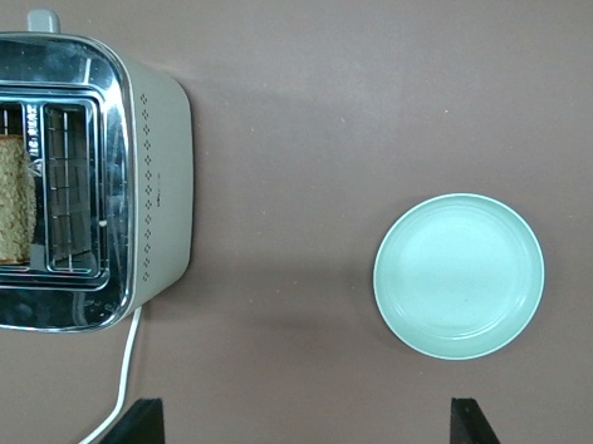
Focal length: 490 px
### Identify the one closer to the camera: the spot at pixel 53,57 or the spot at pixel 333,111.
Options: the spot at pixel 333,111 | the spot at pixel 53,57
the spot at pixel 53,57

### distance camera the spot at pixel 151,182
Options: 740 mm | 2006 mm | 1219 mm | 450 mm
450 mm

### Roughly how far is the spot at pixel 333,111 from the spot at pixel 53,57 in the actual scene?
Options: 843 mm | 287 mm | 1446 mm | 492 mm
287 mm

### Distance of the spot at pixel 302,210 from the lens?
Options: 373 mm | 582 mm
582 mm

